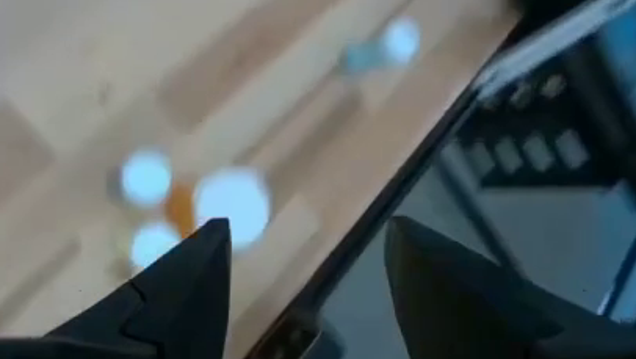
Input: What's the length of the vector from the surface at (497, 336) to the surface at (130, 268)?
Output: 28.9 centimetres or so.
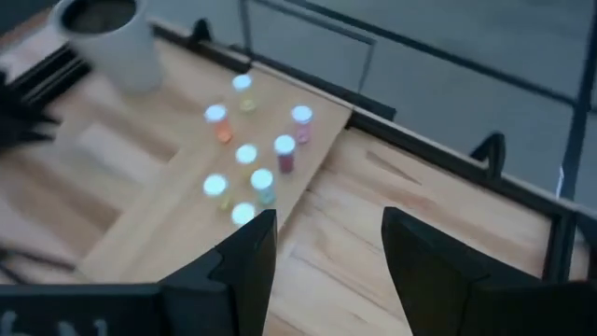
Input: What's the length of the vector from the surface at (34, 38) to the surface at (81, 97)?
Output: 20.8 centimetres or so.
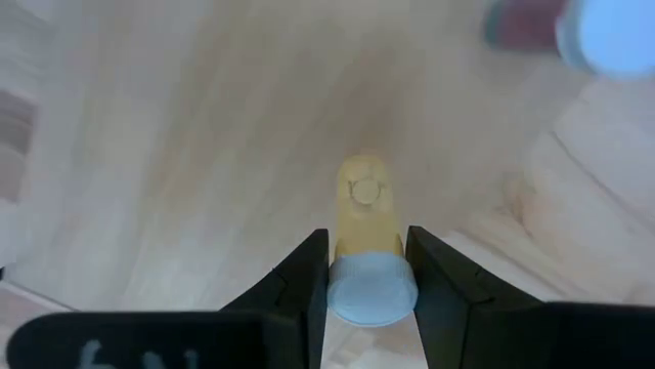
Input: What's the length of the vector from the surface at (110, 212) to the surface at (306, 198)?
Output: 10.0 centimetres or so.
